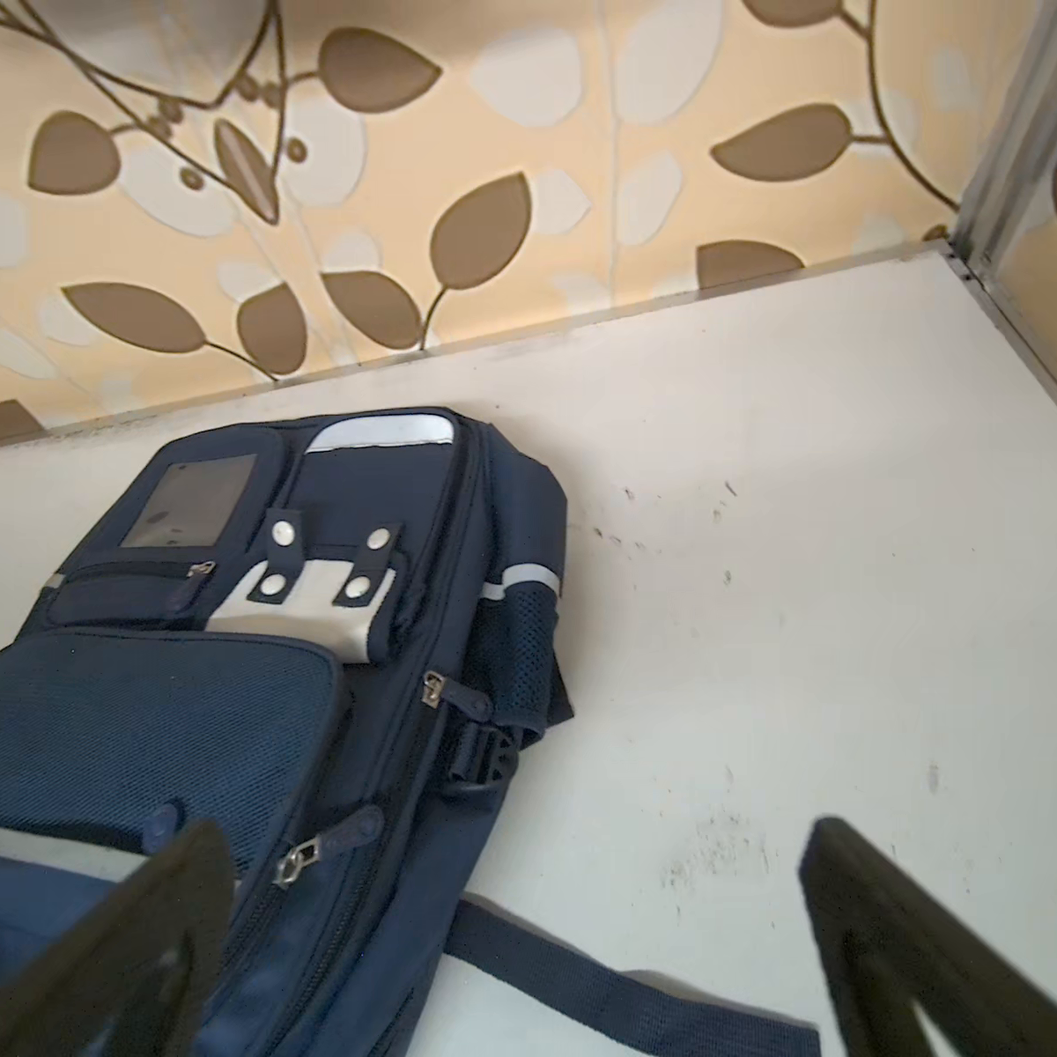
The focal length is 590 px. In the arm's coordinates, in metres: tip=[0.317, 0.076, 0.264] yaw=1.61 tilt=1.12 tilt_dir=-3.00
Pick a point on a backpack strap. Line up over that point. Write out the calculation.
Backpack strap: at (653, 1022)
Where the gripper would land: (616, 954)
Error right in the image ≈ 0.014 m
Error up in the image ≈ -0.025 m
Image right, in the arm's axes = (cos(yaw), sin(yaw)) = (cos(1.61), sin(1.61)) = (-0.039, 0.999)
Image up, in the arm's axes = (-sin(yaw), cos(yaw)) = (-0.999, -0.039)
Move = error right × image right + error up × image up = 0.014 × (-0.039, 0.999) + (-0.025) × (-0.999, -0.039) = (0.024, 0.015) m
Goal = tip + move = (0.317, 0.076) + (0.024, 0.015) = (0.341, 0.091) m
Length of the move = √(0.024² + 0.015²) = 0.028 m
Lined up before the move (within 0.02 m)? 0.028 ≥ 0.02, so no
